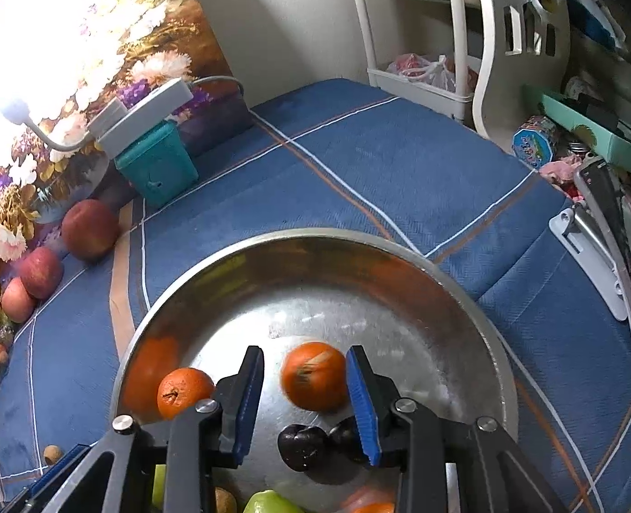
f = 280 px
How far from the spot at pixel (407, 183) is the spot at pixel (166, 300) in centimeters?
21.4 centimeters
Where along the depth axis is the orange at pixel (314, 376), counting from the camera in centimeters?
12.4 centimeters
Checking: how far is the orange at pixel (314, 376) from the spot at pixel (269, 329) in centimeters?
5.9 centimeters
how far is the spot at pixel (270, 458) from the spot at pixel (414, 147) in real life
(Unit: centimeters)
29.7 centimeters
